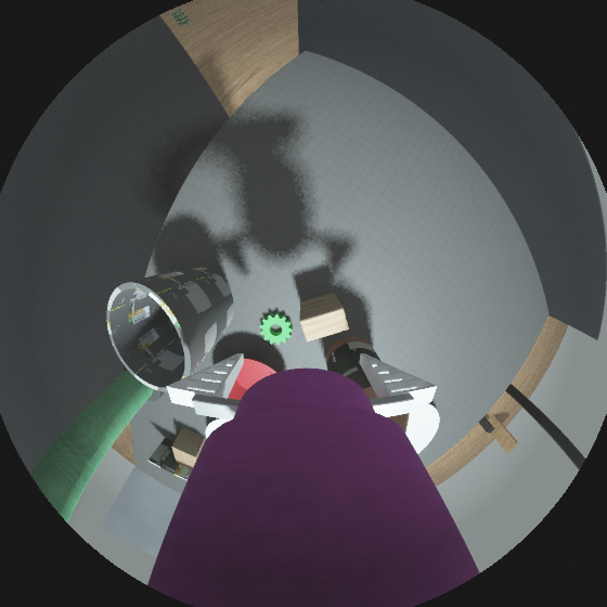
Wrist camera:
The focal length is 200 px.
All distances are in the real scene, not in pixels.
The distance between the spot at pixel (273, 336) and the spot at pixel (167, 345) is 12.5 centimetres.
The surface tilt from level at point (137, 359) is 89 degrees.
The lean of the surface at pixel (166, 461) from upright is 13 degrees.
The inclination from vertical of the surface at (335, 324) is 90 degrees.
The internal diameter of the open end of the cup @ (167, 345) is 8.6 centimetres.
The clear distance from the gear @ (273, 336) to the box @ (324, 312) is 1.7 centimetres.
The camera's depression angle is 74 degrees.
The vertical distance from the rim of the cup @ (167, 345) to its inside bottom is 10.8 centimetres.
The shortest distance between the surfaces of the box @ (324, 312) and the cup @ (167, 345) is 7.6 centimetres.
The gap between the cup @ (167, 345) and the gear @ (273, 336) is 3.5 centimetres.
